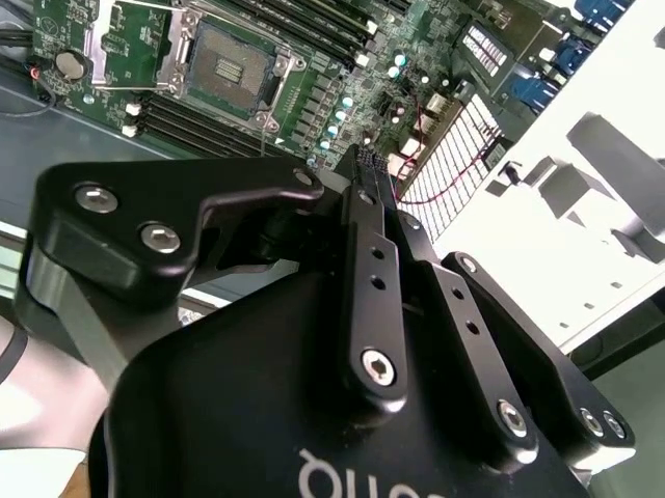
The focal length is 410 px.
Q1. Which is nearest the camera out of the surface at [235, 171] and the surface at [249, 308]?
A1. The surface at [249, 308], it seems.

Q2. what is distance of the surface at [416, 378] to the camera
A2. Looks like 8.3 cm.

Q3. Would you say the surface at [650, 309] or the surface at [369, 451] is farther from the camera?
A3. It would be the surface at [650, 309].

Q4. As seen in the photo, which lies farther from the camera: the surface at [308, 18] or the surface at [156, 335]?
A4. That would be the surface at [308, 18].

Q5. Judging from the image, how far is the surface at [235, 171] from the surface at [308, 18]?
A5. Straight line: 23.6 cm.

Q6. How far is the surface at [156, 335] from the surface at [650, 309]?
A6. Approximately 201.3 cm.

